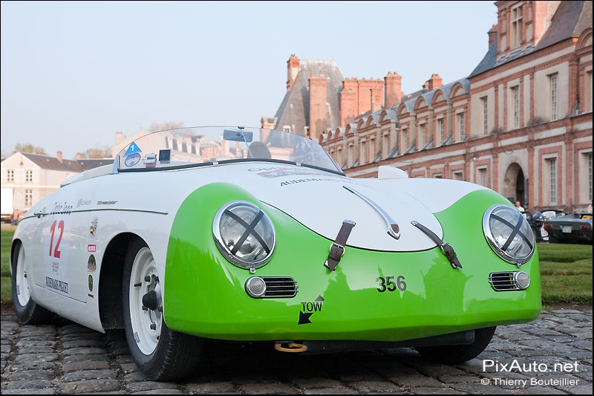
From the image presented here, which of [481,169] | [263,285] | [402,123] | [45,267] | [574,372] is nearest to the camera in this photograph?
[263,285]

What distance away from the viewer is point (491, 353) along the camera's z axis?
4.37 m

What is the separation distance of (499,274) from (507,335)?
169cm

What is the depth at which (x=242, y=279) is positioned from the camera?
3.09 metres

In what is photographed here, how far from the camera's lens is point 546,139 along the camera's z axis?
3434cm

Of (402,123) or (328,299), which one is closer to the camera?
(328,299)

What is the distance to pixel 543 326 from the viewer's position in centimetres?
544

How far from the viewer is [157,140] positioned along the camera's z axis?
4.60 m

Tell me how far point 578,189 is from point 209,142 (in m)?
29.9

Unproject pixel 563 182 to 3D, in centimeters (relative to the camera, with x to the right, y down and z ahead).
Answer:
(1252, -73, 3272)

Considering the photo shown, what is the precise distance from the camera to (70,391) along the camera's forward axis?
11.1 feet

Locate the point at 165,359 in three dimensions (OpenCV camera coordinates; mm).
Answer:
(-643, 791, 3416)

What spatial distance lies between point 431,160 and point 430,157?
306 millimetres

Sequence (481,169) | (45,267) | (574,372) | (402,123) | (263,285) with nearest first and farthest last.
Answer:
(263,285) → (574,372) → (45,267) → (481,169) → (402,123)

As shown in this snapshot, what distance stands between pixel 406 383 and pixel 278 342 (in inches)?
28.9

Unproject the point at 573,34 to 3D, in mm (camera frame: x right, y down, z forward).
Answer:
(12921, -7631, 32500)

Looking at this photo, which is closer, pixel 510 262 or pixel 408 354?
pixel 510 262

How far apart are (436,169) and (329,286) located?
1681 inches

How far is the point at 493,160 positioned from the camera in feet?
128

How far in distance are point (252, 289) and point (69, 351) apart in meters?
1.94

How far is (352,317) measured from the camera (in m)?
3.15

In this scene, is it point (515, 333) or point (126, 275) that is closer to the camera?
point (126, 275)

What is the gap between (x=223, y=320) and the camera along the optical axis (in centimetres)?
309
